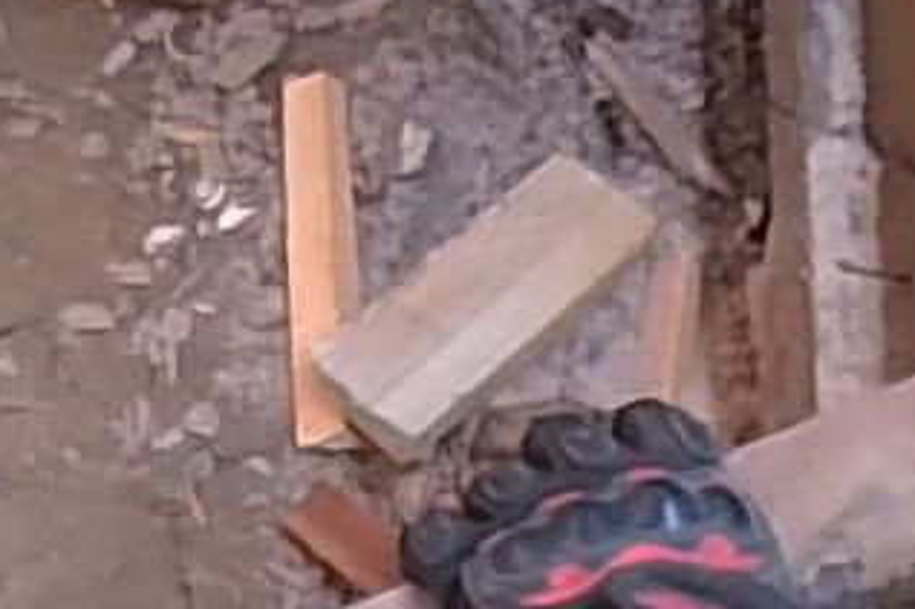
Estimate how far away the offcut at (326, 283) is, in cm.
81.7
